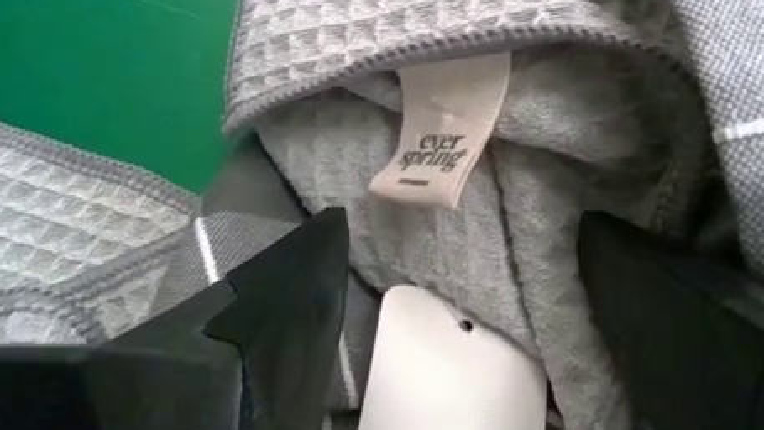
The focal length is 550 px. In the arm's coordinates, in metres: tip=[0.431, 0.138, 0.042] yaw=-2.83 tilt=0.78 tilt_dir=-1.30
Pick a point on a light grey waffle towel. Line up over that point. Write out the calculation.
Light grey waffle towel: pixel (516, 170)
Spot straight below the gripper: (472, 233)
Offset right in the image: about 0.009 m
Offset up in the image: about 0.011 m
Image right, in the arm's axes = (cos(yaw), sin(yaw)) = (cos(-2.83), sin(-2.83)) = (-0.952, -0.307)
Image up, in the arm's axes = (-sin(yaw), cos(yaw)) = (0.307, -0.952)
Move = offset right * image right + offset up * image up = 0.009 * (-0.952, -0.307) + 0.011 * (0.307, -0.952) = (-0.005, -0.013) m
Target = tip + move = (0.431, 0.138) + (-0.005, -0.013) = (0.426, 0.125) m
Distance to move = sqrt((-0.005)^2 + (-0.013)^2) = 0.014 m
Already lined up (within 0.02 m)? 0.014 < 0.02, so yes
